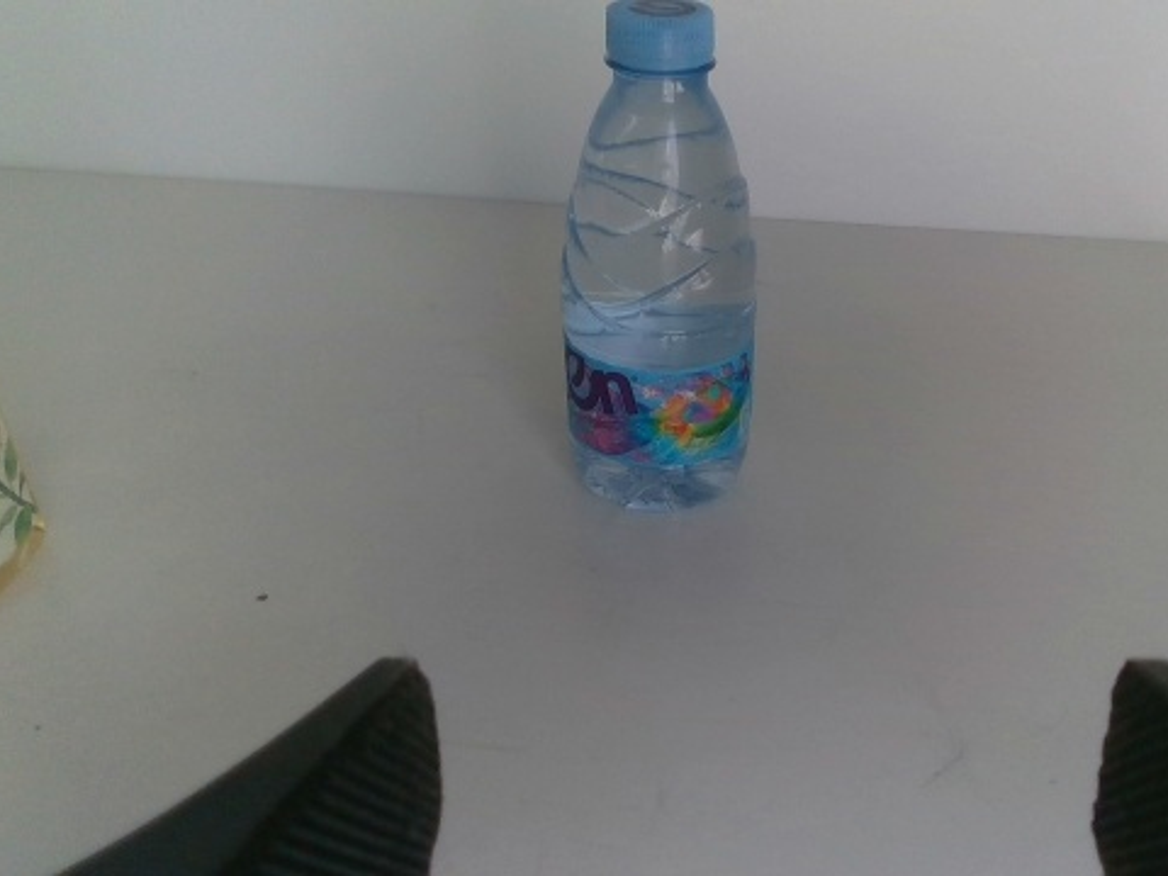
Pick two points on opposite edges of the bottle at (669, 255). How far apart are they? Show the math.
Real span ~ 6.1 cm
Endpoints: (565, 255), (753, 255)
Span in the image = 753 - 565 = 188 px
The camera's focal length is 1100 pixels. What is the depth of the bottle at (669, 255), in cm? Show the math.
Depth = focal length * real span / span in the image = 1100 * 6.1 / 188 = 35.7 cm
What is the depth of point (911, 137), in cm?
60.1
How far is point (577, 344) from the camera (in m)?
0.362
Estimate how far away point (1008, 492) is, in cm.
41.2
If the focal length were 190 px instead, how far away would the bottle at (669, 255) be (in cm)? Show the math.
Depth = focal length * real span / span in the image = 190 * 6.1 / 188 = 6.2 cm
